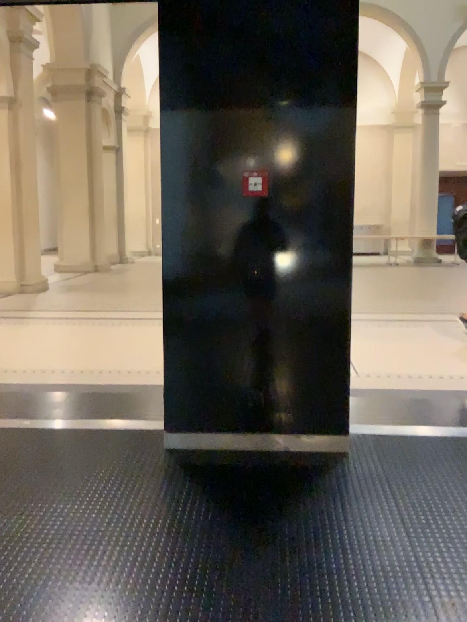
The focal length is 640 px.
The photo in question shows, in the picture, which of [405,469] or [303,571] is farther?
[405,469]

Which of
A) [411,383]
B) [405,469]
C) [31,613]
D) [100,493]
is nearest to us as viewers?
[31,613]

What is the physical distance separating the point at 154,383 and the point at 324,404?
5.30 feet

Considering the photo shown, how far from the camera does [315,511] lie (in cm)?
294

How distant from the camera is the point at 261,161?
3.33 metres

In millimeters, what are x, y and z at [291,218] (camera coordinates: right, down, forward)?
(307, -487, 3363)

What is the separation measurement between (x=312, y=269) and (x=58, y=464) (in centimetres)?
169

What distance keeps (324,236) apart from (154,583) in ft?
6.13

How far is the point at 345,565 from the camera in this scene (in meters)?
2.52

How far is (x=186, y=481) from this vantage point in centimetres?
322

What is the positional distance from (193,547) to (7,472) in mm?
1188

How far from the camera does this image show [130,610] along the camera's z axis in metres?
2.25

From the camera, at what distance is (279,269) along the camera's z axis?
340cm

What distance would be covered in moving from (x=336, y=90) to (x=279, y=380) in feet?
5.08

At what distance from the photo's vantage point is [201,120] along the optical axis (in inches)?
131

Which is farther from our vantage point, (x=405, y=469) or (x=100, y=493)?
(x=405, y=469)

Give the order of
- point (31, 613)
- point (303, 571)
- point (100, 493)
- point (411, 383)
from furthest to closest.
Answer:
1. point (411, 383)
2. point (100, 493)
3. point (303, 571)
4. point (31, 613)

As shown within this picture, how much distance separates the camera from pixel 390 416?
4162mm

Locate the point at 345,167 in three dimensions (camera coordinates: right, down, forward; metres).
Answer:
(0.59, -0.75, 3.33)

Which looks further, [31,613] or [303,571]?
[303,571]

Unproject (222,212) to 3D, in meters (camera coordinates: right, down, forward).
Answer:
(-0.06, -0.52, 3.38)

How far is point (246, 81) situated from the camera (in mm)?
3273

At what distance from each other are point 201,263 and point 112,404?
5.36 ft
